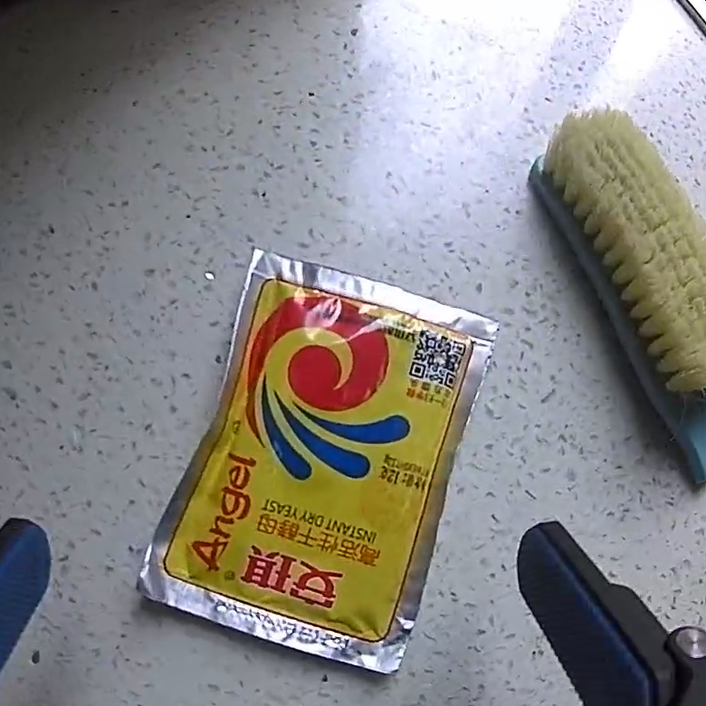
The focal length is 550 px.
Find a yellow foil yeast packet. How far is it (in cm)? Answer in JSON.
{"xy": [298, 527], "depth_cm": 13.5}
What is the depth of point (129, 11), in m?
0.184
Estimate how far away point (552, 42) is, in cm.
17.0
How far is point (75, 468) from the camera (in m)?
0.145
